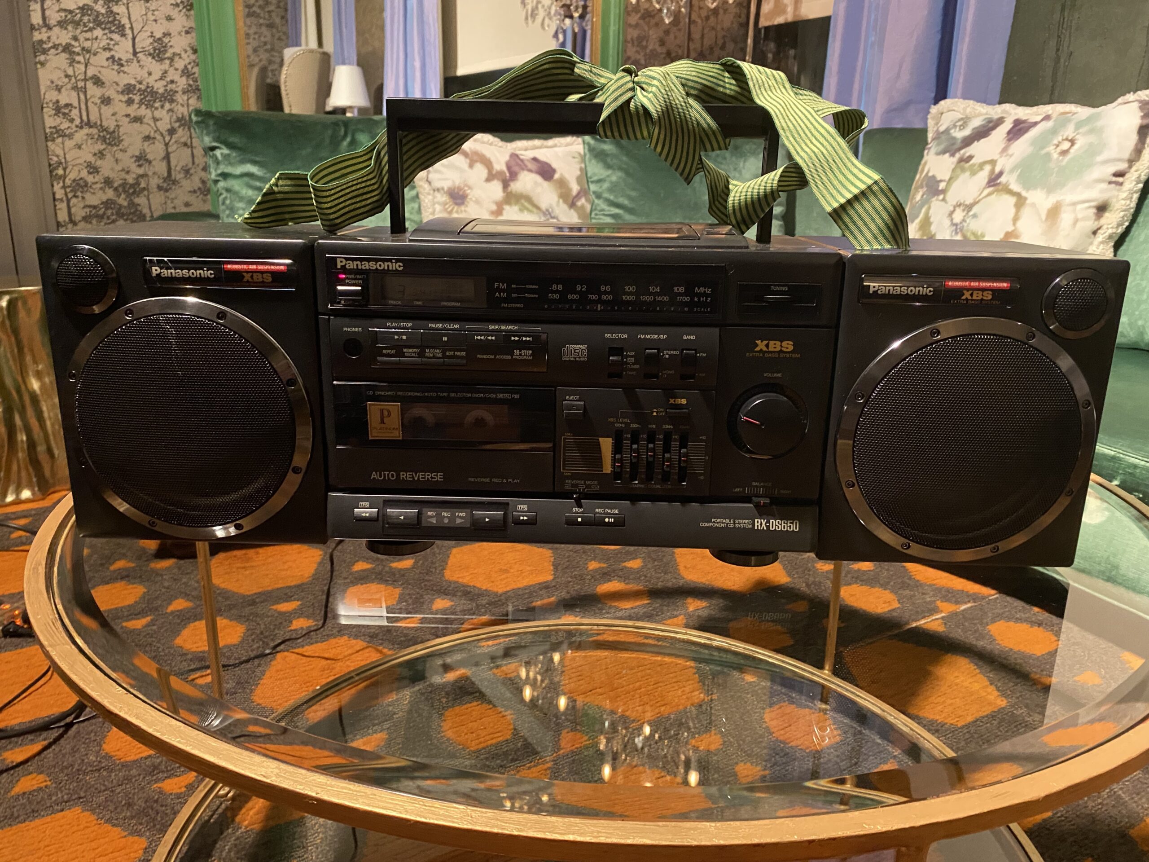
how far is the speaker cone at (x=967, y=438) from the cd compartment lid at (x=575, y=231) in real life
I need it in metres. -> Around 0.266 m
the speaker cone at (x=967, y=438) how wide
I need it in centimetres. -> Around 15.3 cm
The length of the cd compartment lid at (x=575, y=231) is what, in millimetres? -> Around 208 mm
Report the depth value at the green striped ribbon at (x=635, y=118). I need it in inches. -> Around 26.5 in
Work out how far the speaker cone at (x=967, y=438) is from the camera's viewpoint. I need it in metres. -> Around 0.624 m
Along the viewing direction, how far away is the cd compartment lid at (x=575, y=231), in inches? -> Around 26.5 in
